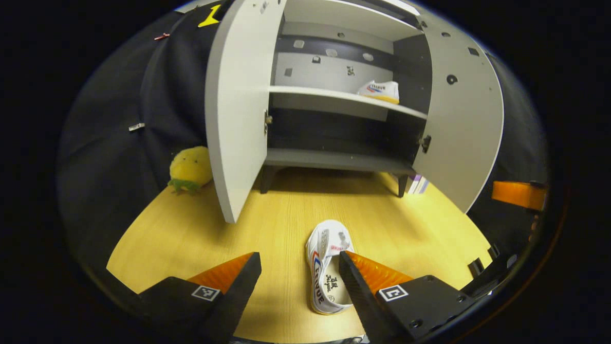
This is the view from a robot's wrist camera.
Check whether the surface at <299, 240> lies at a greater depth than the surface at <342, 86>. Return a boolean.
False
Tell me the distance from the camera to the surface at <309, 240>. [millimetres] A rough figure will do. Write numbers in words.
Two hundred eighty-nine millimetres.
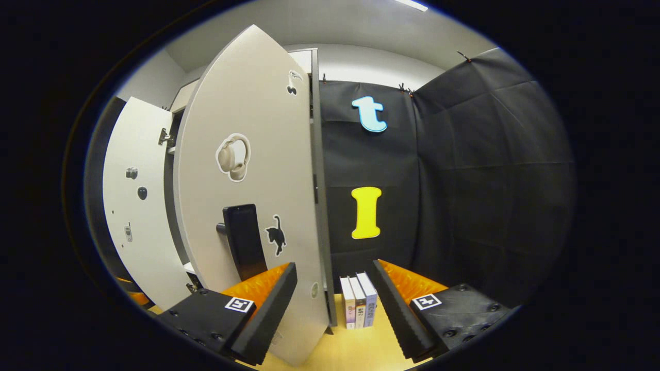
Check whether the surface at <254, 299> lies at a greater depth than the surface at <296, 141>. Return a boolean.
False
Tell me the distance from the camera to the surface at <417, 231>. [millimetres] A rough figure will do. Write numbers in words.
Seven hundred eighty-two millimetres.
